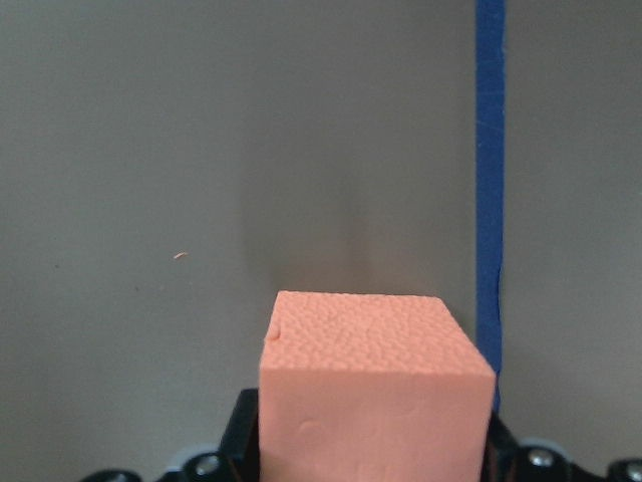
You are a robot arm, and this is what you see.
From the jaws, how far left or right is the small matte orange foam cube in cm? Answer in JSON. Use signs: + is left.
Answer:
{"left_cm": -0.1}
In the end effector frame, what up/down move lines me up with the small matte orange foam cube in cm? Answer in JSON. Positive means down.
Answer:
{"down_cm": -2.8}
